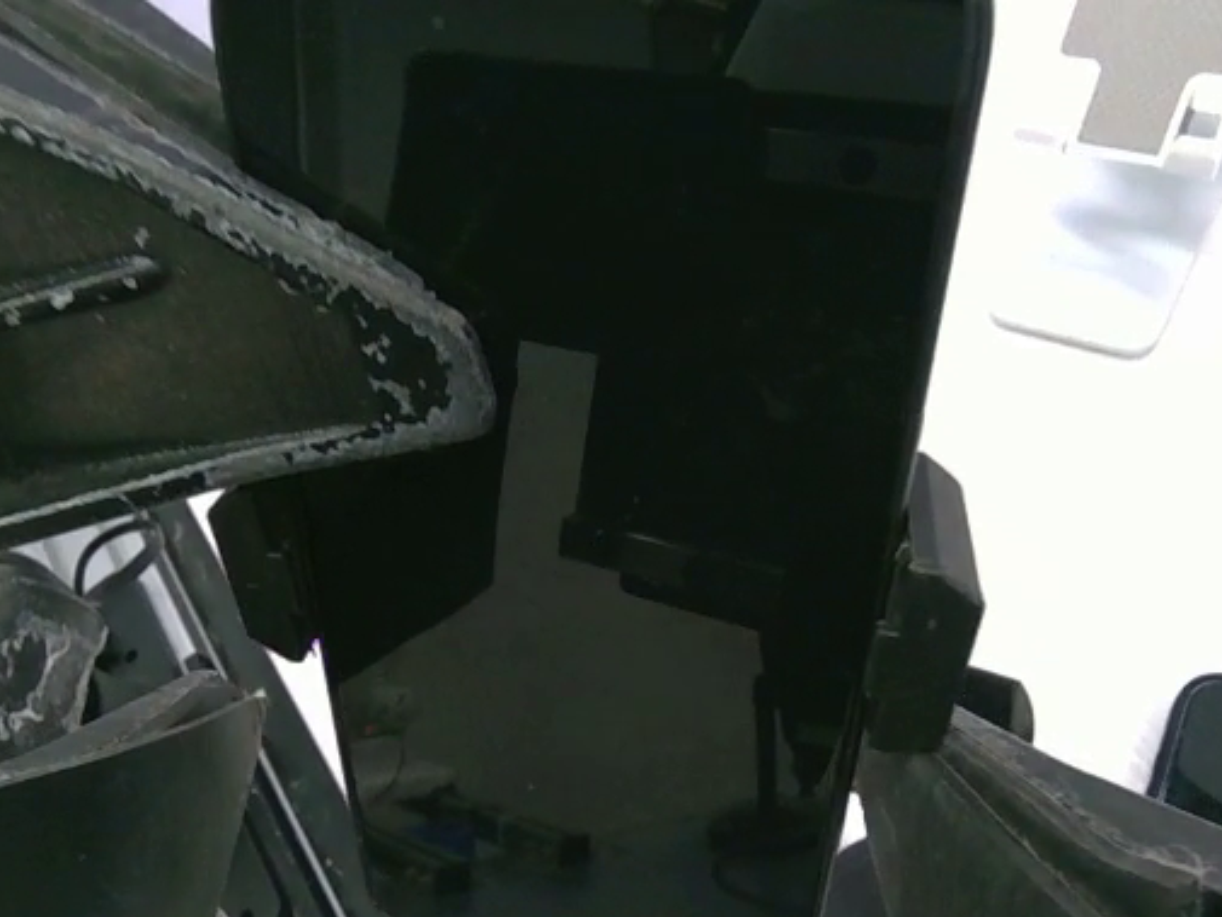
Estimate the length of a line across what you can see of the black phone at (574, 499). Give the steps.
Real span ≈ 7.8 cm
Endpoints: (226, 499), (903, 499)
Span in the image = 903 - 226 = 677 px
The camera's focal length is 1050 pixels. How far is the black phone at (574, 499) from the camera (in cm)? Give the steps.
Distance = focal length · real span / span in the image = 1050 · 7.8 / 677 = 12.1 cm
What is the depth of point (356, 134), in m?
0.10
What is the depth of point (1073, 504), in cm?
38.6
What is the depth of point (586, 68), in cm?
9.3
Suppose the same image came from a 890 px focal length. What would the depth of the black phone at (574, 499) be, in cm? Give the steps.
Distance = focal length · real span / span in the image = 890 · 7.8 / 677 = 10.3 cm
